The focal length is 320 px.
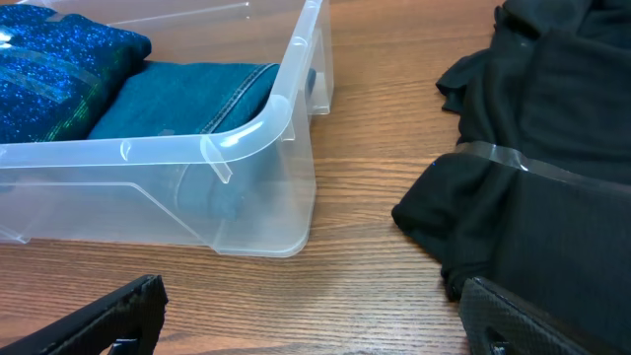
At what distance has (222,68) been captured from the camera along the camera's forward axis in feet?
1.04

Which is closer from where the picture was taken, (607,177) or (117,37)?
(607,177)

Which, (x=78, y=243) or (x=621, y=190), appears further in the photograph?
(x=78, y=243)

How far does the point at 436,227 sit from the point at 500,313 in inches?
5.79

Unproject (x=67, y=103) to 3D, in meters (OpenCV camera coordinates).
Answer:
(-0.211, -0.063, 0.272)

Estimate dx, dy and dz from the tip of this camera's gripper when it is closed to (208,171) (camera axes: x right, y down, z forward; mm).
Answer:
(-51, -37, 61)

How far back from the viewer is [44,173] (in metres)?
0.17

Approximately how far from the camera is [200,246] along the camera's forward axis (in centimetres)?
26.1

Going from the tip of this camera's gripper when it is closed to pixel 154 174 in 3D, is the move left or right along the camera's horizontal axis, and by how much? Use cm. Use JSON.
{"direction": "left", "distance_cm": 8.0}

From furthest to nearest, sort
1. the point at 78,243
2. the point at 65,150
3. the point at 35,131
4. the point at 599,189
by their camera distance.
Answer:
the point at 78,243
the point at 35,131
the point at 599,189
the point at 65,150

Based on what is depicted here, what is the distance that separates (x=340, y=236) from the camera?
244 mm

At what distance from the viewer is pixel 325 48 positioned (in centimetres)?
28.9

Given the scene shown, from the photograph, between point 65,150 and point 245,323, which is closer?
point 65,150

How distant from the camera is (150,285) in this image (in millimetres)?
88

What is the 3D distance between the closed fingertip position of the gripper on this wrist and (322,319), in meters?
0.13

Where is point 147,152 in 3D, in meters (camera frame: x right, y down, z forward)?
(-0.078, -0.011, 0.150)

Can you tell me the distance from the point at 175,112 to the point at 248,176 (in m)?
0.16

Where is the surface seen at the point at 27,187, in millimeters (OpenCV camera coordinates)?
(-181, 7, 201)

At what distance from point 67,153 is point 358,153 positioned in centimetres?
21.5

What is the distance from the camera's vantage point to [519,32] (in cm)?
31.0

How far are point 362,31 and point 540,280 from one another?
1.254 feet

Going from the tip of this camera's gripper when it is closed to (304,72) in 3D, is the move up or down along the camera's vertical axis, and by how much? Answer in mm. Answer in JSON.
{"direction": "up", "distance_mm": 94}

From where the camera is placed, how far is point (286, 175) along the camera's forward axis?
0.18 m

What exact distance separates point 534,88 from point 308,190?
199mm

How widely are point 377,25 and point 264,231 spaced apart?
36.6 centimetres

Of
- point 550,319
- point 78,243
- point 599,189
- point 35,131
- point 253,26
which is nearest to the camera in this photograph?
point 550,319

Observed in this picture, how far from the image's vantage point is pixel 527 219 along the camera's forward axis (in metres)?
0.19
